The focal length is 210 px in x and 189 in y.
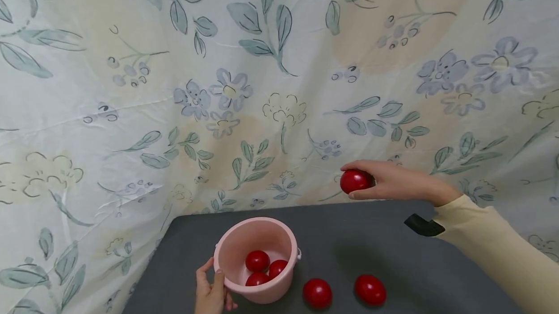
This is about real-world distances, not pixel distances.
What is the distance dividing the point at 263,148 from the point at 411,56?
1.369 feet

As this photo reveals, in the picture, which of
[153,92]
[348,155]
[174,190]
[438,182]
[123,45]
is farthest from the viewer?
[174,190]

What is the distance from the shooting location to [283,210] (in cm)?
78.0

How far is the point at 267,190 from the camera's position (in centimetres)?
72.3

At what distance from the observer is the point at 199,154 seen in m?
0.594

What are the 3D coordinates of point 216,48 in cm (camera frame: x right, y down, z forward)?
(-12.8, -24.7, 42.9)

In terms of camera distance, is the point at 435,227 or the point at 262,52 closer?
the point at 435,227

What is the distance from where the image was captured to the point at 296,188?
723 mm

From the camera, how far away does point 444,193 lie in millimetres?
308

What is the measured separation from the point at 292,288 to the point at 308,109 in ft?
1.714

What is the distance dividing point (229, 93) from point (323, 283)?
545mm

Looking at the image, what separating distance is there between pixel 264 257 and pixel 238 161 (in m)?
0.314

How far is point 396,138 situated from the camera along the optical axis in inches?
23.44

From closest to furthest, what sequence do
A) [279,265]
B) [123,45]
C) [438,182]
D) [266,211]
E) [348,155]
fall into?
[438,182] < [123,45] < [279,265] < [348,155] < [266,211]

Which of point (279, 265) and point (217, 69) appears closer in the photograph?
point (217, 69)

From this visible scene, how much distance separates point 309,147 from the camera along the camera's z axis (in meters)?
0.614

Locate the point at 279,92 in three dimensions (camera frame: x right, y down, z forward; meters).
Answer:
(-0.001, -0.172, 0.501)

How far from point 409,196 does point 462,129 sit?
39.4 cm

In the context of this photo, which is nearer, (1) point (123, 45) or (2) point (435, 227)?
(2) point (435, 227)

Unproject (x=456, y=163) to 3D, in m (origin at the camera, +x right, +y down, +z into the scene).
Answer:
(0.501, 0.020, 0.597)

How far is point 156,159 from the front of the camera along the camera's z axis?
0.539 meters

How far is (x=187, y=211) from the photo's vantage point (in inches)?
30.74

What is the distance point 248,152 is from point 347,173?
297mm
